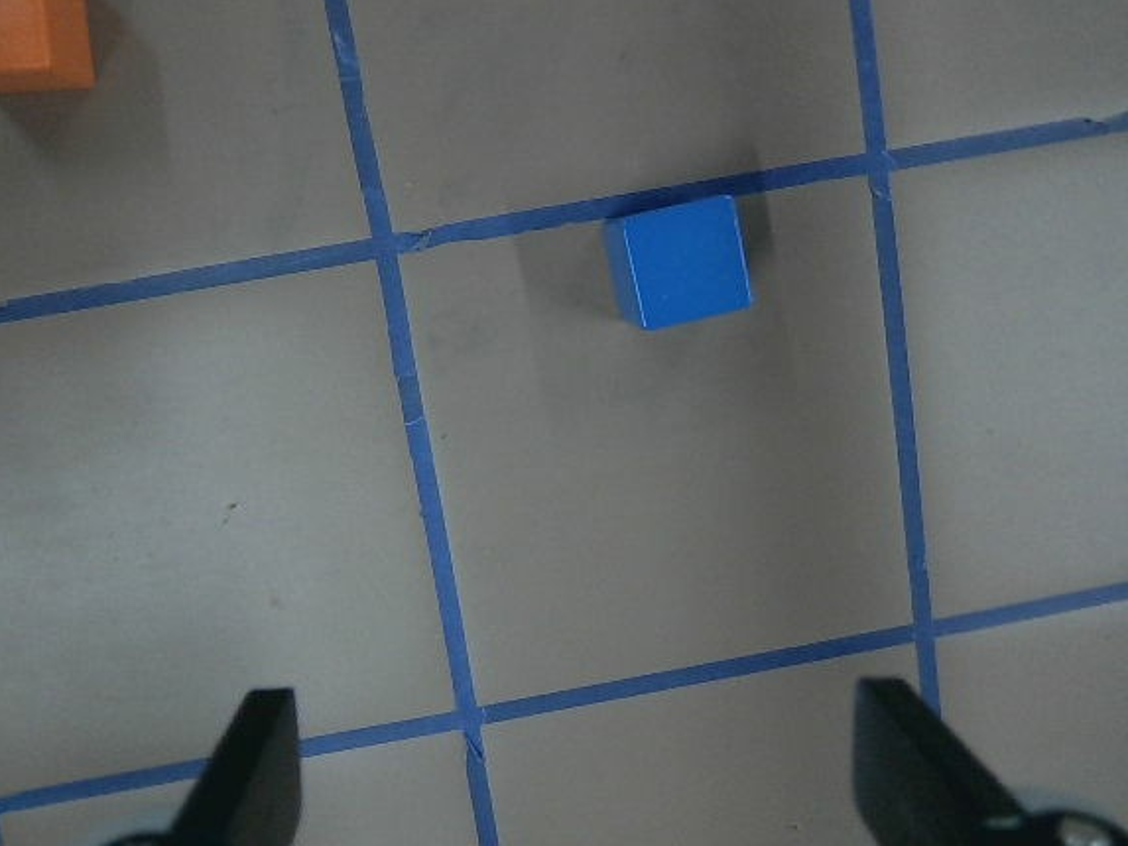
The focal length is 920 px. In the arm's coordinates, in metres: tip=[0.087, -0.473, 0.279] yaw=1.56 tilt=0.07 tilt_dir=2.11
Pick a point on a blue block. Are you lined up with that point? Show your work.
Blue block: pixel (680, 266)
Going straight down, the gripper lands at: (494, 448)
Error right in the picture ≈ 0.078 m
Error up in the picture ≈ 0.085 m
Picture right, in the arm's axes = (cos(yaw), sin(yaw)) = (cos(1.56), sin(1.56)) = (0.011, 1.000)
Picture up, in the arm's axes = (-sin(yaw), cos(yaw)) = (-1.000, 0.011)
Move = error right * picture right + error up * picture up = 0.078 * (0.011, 1.000) + 0.085 * (-1.000, 0.011) = (-0.084, 0.079) m
New position = tip + move = (0.087, -0.473) + (-0.084, 0.079) = (0.003, -0.394) m
Distance to move = sqrt((-0.084)^2 + 0.079^2) = 0.115 m
Lined up (within 0.02 m)? 0.115 >= 0.02, so no
